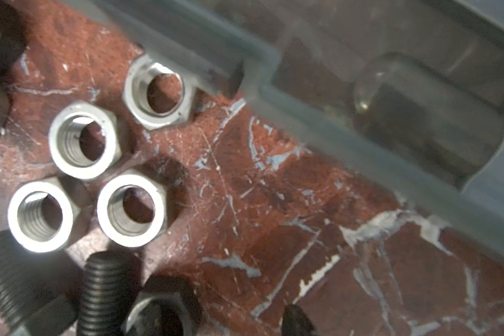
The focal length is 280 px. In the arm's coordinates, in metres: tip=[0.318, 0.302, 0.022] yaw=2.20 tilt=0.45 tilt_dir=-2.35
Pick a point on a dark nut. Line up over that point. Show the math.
Dark nut: at (174, 295)
Where the gripper would land: (217, 297)
Error right in the image ≈ -0.014 m
Error up in the image ≈ 0.006 m
Image right, in the arm's axes = (cos(yaw), sin(yaw)) = (cos(2.20), sin(2.20)) = (-0.589, 0.808)
Image up, in the arm's axes = (-sin(yaw), cos(yaw)) = (-0.808, -0.589)
Move = error right × image right + error up × image up = -0.014 × (-0.589, 0.808) + 0.006 × (-0.808, -0.589) = (0.003, -0.015) m
Target = tip + move = (0.318, 0.302) + (0.003, -0.015) = (0.321, 0.287) m
Length of the move = √(0.003² + (-0.015)²) = 0.015 m
Lined up before the move (within 0.02 m)? 0.015 < 0.02, so yes
